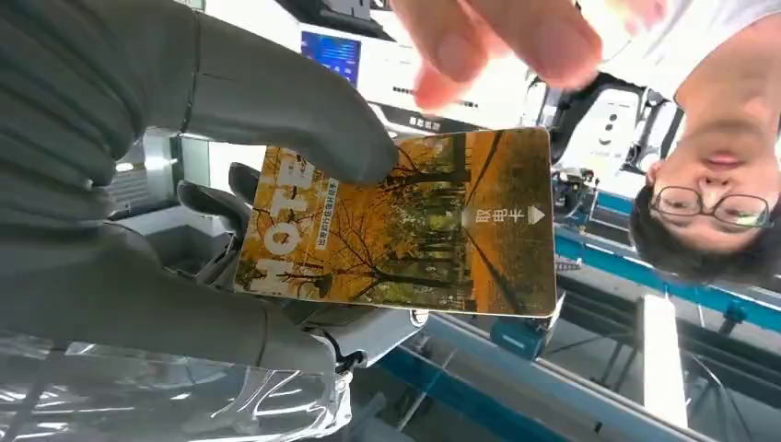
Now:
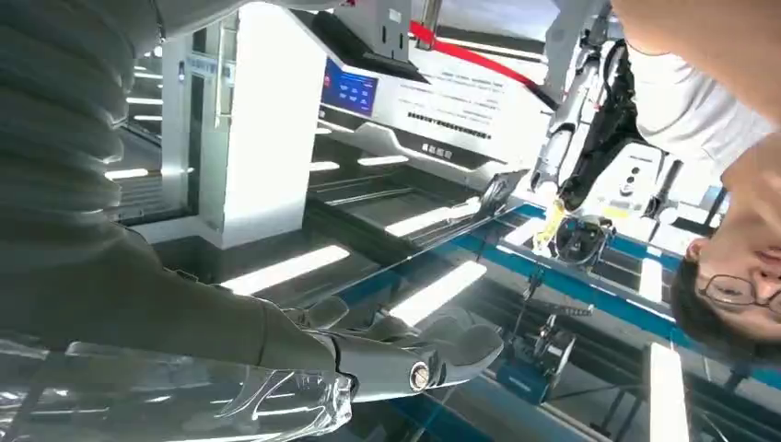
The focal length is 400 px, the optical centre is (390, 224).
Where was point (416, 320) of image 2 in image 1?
hidden
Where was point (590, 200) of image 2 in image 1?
[570, 151]
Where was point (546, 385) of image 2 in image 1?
[539, 340]
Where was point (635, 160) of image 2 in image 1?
[612, 107]
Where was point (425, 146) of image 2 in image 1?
[412, 120]
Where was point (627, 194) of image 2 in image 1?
[606, 143]
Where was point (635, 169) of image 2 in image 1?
[612, 116]
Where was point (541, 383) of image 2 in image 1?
[533, 339]
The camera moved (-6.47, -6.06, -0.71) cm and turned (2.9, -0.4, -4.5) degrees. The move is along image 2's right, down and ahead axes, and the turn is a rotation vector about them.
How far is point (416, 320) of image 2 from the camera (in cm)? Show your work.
In image 1: hidden, so can't triangulate
Depth: about 285.1 cm
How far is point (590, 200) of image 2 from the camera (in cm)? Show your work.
In image 1: (570, 151)
Lens distortion: small
Corrected for the turn = (570, 151) rotated by (-2.9, 0.4, 4.5) degrees = (576, 186)
Shift in x = 576 - 590 = -14 px
Pixels from centre = 576 - 390 = 186 px
Depth = (focal length * move right - pixels from centre * move ahead) / shift = (400 * (-6.47) - 186 * (-0.71)) / (-14) = (-2588 - (-132.06)) / (-14) = -2455.94 / (-14) = 175.4 cm
